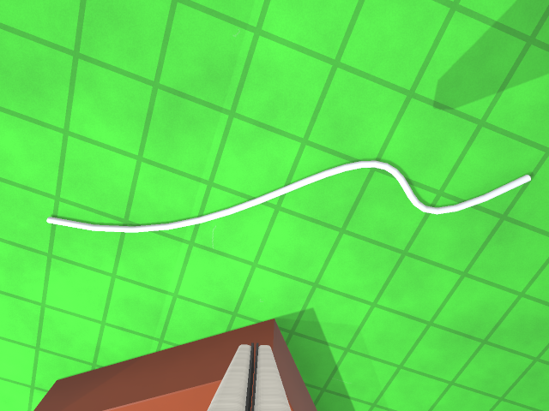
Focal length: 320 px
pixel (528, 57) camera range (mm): 197
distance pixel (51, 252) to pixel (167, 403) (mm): 148
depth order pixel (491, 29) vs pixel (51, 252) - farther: pixel (51, 252)
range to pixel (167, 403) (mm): 241
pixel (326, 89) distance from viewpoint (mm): 207
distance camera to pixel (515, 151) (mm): 217
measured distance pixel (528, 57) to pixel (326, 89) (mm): 123
